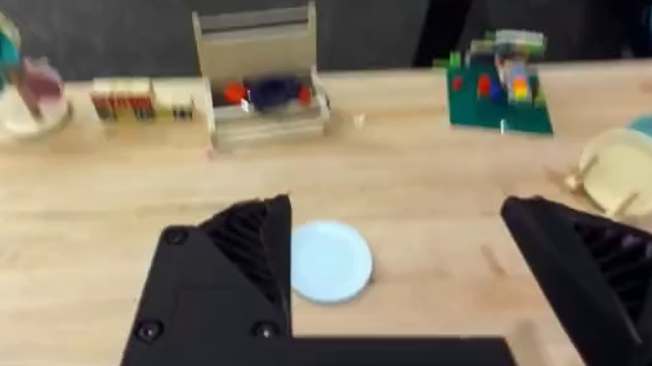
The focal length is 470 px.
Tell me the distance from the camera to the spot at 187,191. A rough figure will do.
66 centimeters
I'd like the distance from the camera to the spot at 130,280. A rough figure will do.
58 centimeters
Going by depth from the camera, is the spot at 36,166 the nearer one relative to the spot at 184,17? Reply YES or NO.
YES
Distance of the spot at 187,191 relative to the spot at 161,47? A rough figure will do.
187 centimeters
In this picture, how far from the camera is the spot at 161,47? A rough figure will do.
228 centimeters
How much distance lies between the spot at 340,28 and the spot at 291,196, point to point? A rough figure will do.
194 centimeters
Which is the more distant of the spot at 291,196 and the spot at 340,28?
the spot at 340,28
